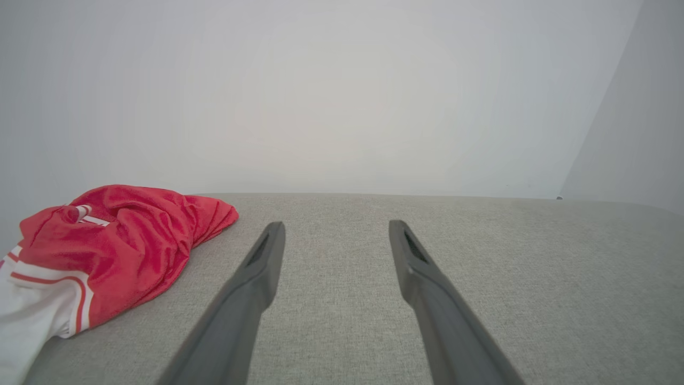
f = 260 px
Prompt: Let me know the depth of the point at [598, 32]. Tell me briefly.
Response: 54.1cm.

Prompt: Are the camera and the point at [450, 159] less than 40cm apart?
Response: No

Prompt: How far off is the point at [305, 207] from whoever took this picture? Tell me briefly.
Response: Maybe 37.5cm.

